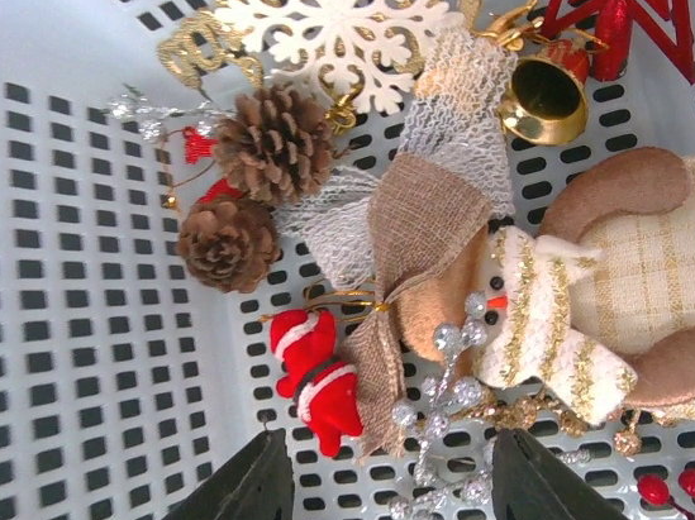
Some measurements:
Suppose a toss meant for the red star ornament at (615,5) hit the burlap bow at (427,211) instead. Did it go wide to the left or right of the target, as seen by the camera?
A. right B. left
-> B.
Seen from the camera, in which direction would pushing the burlap bow sideways never bring it nearer to the gold bell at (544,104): right or left?
A. right B. left
-> B.
Counting pixel columns from the left edge, does the red star ornament sit in a higher-numbered column than the red Santa suit?
A. no B. yes
-> B.
If I add a logo on one half, which half makes it overlap the gold bell, left or right?
A. right B. left
-> A.
If the items were listed from top to bottom as they appear in the image, would the burlap bow come after the gold bell?
A. no B. yes
-> B.
